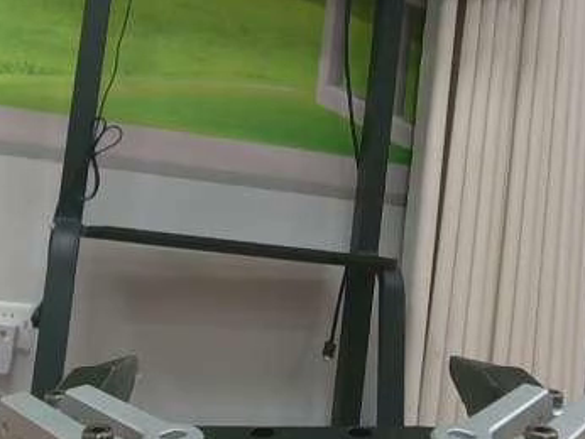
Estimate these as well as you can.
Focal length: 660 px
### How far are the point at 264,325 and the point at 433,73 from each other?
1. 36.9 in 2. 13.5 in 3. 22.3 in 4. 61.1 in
3. 22.3 in

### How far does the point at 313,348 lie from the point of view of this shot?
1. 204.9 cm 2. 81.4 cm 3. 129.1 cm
3. 129.1 cm

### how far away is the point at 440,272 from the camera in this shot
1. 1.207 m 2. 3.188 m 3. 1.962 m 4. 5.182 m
1. 1.207 m

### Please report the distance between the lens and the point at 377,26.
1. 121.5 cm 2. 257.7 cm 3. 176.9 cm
1. 121.5 cm

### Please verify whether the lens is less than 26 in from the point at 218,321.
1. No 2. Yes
1. No

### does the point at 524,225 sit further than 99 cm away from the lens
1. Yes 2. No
1. Yes

